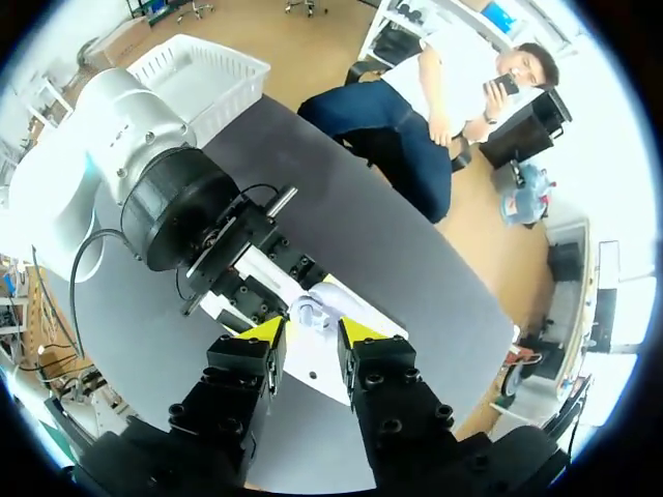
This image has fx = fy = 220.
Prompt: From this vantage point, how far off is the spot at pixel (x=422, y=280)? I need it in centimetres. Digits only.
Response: 34.8

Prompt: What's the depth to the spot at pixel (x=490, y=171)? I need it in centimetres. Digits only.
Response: 144.7

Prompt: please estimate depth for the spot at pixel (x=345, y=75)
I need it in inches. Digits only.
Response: 52.3

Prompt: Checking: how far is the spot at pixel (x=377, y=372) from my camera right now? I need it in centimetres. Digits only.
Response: 7.6

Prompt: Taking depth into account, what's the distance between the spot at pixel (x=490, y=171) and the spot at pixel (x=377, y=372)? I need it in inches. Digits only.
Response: 84.6

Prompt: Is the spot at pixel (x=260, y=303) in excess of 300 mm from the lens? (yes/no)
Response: no

